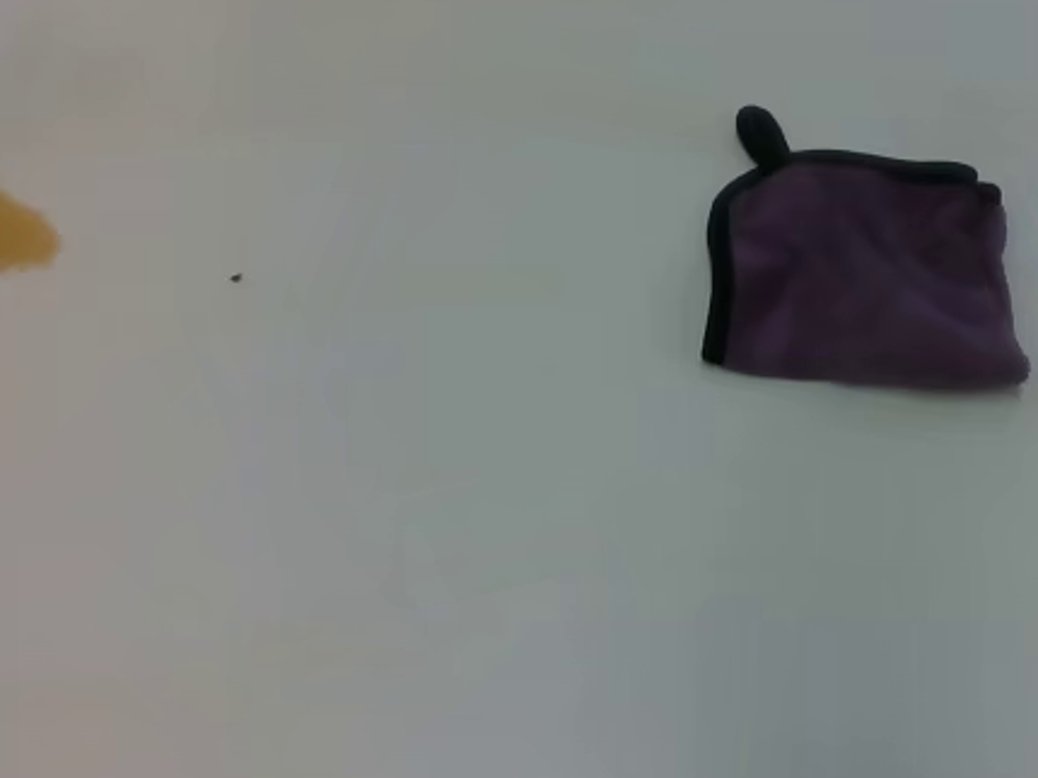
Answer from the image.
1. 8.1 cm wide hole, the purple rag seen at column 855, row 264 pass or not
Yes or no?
No
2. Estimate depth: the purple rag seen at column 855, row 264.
58.6 cm
